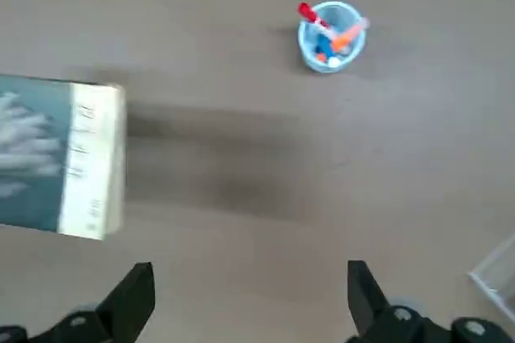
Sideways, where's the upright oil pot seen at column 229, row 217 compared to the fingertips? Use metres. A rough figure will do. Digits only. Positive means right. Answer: No upright oil pot visible
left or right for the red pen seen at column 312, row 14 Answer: right
